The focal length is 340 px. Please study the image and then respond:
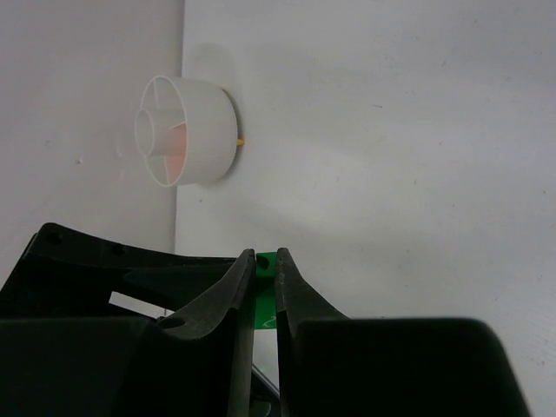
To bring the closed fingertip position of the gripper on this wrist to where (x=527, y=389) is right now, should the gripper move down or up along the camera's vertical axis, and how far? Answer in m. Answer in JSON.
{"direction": "down", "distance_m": 0.122}

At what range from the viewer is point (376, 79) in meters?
0.326

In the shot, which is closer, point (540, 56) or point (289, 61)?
point (540, 56)

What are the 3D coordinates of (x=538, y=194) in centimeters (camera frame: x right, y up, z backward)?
(18.7, 1.2, -24.6)

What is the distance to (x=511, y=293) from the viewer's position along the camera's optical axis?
268 millimetres

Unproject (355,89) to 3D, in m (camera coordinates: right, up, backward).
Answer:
(0.076, 0.122, -0.344)

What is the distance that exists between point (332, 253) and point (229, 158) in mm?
198

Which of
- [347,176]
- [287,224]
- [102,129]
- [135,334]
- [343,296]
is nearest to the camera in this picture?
[135,334]

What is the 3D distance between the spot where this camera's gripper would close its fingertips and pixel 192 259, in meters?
0.056

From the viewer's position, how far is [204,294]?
0.308 ft

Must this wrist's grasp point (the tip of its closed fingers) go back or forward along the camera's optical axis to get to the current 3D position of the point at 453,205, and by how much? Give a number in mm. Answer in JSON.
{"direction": "forward", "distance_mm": 141}

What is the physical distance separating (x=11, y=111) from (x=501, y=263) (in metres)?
0.602

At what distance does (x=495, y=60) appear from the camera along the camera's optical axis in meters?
0.253

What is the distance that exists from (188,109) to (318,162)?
0.170 meters

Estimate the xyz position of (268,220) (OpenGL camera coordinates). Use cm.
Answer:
(-1.5, -1.3, -47.2)

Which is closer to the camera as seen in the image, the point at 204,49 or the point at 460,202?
the point at 460,202

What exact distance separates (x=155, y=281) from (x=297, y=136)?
27.3 cm

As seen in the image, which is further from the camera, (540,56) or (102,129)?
(102,129)

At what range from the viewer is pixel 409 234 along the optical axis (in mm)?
324

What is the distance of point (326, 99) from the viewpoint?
14.64 inches

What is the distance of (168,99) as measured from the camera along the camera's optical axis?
0.473 metres

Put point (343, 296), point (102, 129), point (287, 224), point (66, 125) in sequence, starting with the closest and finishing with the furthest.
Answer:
point (343, 296)
point (287, 224)
point (66, 125)
point (102, 129)

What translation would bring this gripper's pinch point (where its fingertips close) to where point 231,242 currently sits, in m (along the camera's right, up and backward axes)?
(-0.072, -0.031, -0.398)

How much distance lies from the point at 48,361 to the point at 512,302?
31.9 cm

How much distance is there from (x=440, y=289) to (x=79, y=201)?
548 mm

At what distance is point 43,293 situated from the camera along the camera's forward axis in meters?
0.175

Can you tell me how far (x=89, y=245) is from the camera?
0.612ft
